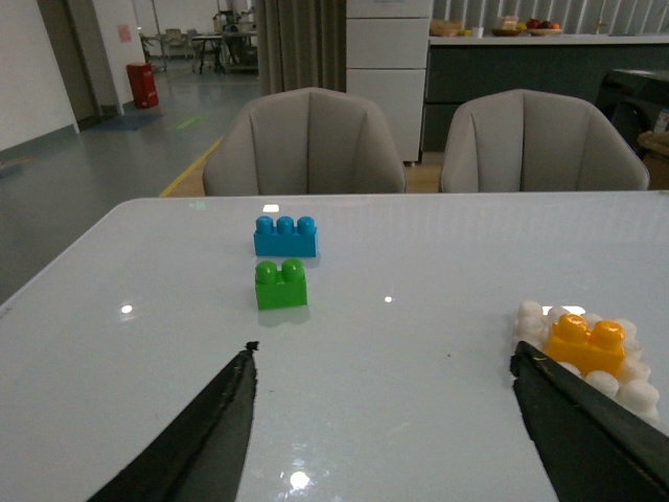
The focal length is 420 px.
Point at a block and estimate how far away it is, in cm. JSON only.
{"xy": [282, 240], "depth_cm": 63.3}
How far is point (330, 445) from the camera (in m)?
0.371
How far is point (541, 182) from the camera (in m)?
1.055
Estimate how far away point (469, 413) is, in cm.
39.7
